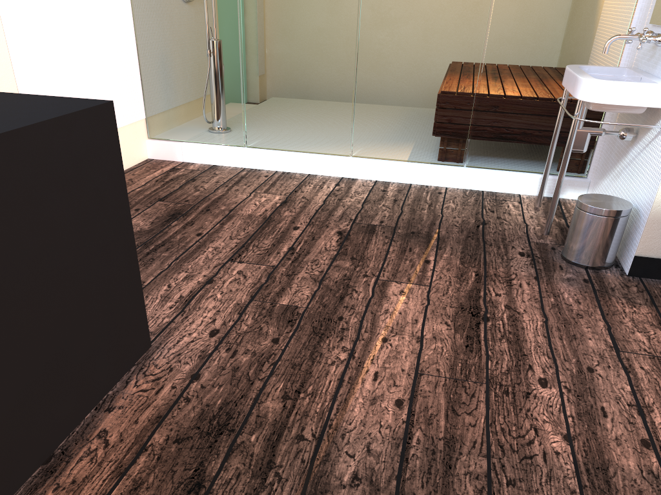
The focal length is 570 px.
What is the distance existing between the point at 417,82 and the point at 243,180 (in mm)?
1165

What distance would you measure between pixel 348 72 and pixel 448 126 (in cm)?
66

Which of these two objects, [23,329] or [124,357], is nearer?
[23,329]

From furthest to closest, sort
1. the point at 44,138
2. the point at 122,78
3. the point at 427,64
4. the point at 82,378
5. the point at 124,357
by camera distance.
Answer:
the point at 122,78 > the point at 427,64 > the point at 124,357 > the point at 82,378 > the point at 44,138

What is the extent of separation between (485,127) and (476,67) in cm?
33

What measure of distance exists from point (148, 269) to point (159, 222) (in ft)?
1.73

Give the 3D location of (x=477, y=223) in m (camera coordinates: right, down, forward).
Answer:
(0.75, -0.24, 2.91)

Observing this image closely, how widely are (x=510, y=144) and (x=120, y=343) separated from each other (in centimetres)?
249

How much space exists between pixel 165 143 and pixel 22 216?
2.67m

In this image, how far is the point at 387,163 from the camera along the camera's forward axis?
3.46m

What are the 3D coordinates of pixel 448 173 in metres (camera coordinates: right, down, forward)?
(0.70, -0.58, 3.40)

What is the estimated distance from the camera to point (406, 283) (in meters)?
2.28

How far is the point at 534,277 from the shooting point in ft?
7.79

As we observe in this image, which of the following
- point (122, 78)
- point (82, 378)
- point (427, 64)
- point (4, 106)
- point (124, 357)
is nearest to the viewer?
point (4, 106)

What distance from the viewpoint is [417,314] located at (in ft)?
6.81

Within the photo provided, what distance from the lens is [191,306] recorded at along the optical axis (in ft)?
6.79

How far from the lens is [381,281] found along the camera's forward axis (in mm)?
2299

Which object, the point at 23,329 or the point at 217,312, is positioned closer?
the point at 23,329

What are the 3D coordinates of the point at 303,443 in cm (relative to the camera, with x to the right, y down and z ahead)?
(-7, 45, 148)

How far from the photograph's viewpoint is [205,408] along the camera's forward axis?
1.58m

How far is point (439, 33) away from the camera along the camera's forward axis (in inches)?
122

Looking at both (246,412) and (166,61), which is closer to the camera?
(246,412)

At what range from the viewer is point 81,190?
4.47 feet
